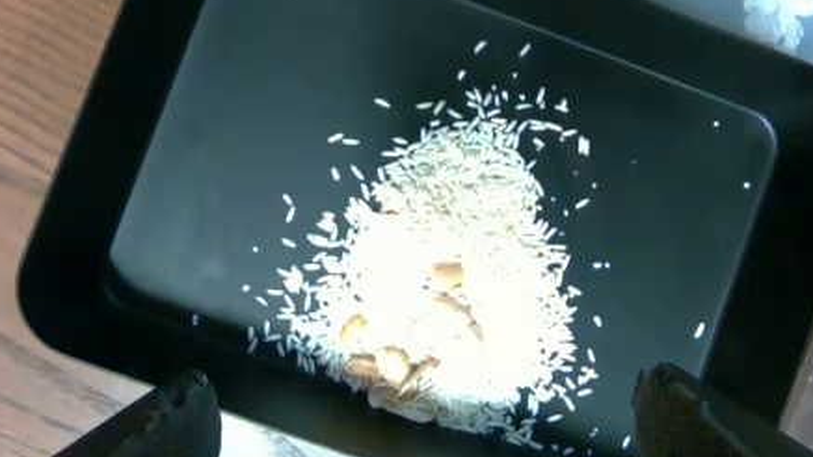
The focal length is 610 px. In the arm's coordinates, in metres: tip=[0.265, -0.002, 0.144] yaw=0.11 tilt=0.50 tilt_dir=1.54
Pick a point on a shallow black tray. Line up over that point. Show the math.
Shallow black tray: pixel (274, 54)
Where the gripper would land: (390, 286)
Error right in the picture ≈ -0.048 m
Error up in the picture ≈ 0.094 m
Picture right, in the arm's axes = (cos(yaw), sin(yaw)) = (cos(0.11), sin(0.11)) = (0.994, 0.110)
Picture up, in the arm's axes = (-sin(yaw), cos(yaw)) = (-0.110, 0.994)
Move = error right × picture right + error up × picture up = -0.048 × (0.994, 0.110) + 0.094 × (-0.110, 0.994) = (-0.058, 0.088) m
New position = tip + move = (0.265, -0.002) + (-0.058, 0.088) = (0.207, 0.086) m
Distance to move = √((-0.058)² + 0.088²) = 0.105 m
Lined up to begin with (within 0.02 m)? 0.105 ≥ 0.02, so no
